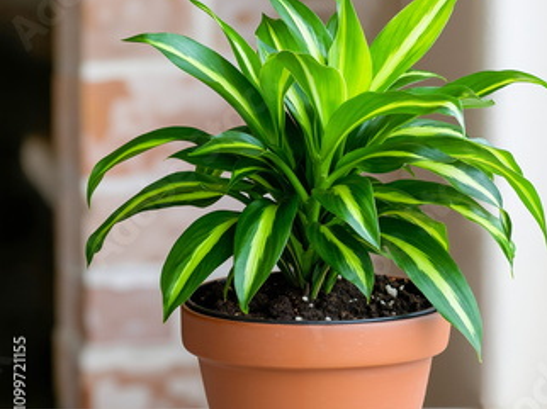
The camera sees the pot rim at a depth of 78.8 centimeters.
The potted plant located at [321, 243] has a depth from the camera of 79.8 centimeters.
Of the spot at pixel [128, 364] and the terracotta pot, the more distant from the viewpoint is the spot at pixel [128, 364].
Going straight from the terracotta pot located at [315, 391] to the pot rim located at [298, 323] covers 4.0 centimeters.
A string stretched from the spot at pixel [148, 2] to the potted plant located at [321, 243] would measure 46.5 centimeters.
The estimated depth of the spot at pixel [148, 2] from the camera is 117.8 centimeters.
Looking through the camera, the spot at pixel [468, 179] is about 80.6 centimeters away.
